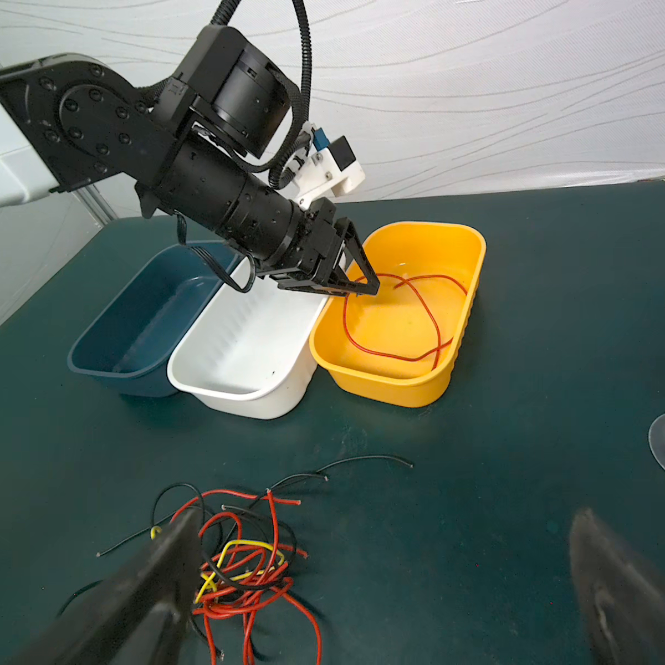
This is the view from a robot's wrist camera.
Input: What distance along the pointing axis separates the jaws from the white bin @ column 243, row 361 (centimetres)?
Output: ~36.3 cm
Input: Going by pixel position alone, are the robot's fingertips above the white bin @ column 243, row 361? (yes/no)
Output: no
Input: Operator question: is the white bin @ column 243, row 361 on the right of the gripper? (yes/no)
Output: no
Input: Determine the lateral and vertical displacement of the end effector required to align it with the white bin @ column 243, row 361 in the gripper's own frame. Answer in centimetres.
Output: 18.5 cm left, 18.3 cm down
